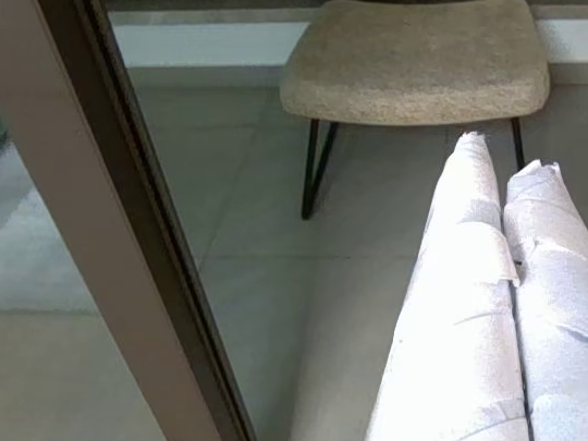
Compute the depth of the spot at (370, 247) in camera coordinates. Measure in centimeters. 175.6
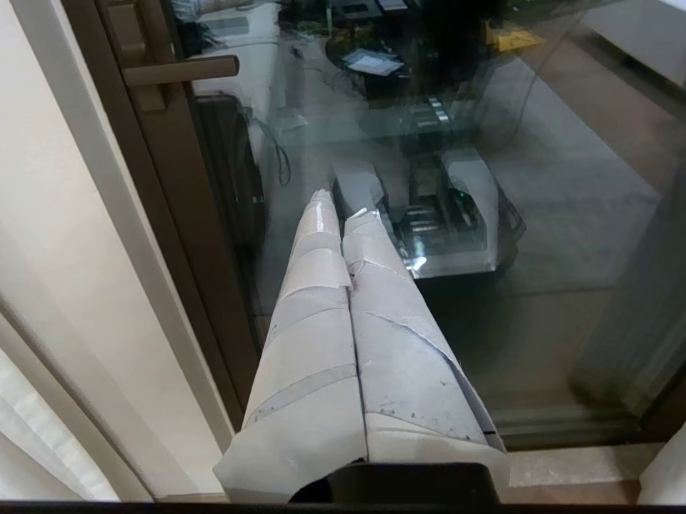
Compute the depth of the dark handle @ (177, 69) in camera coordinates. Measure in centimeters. 45.3
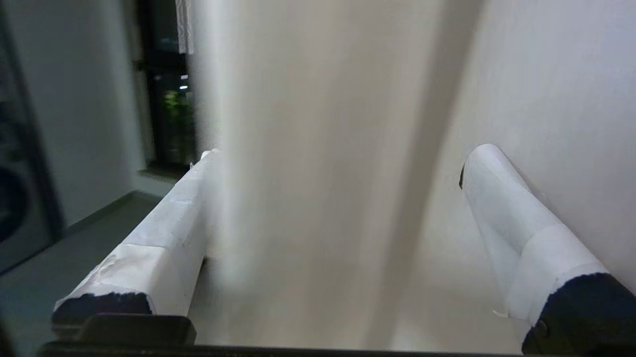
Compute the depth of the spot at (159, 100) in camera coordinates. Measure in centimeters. 229.6
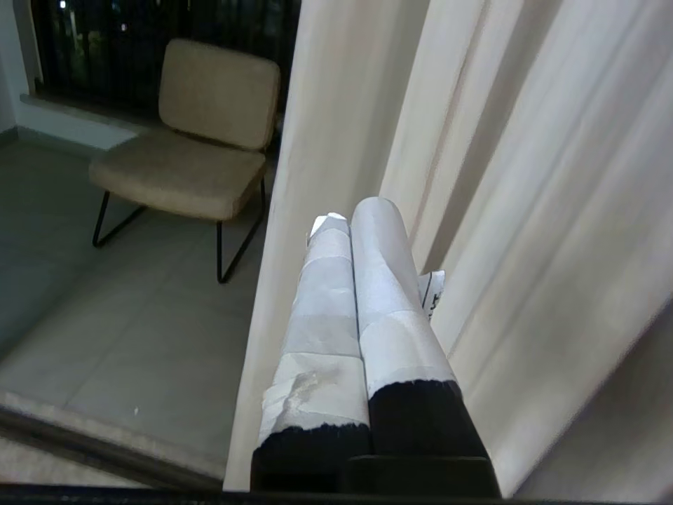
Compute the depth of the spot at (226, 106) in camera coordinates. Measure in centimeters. 198.0
